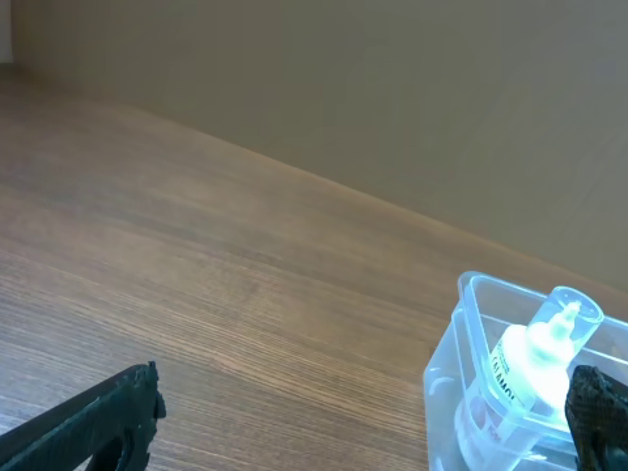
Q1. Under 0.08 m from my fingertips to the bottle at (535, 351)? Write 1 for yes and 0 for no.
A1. 0

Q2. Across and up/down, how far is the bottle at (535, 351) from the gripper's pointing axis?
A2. right: 0.098 m, then down: 0.093 m

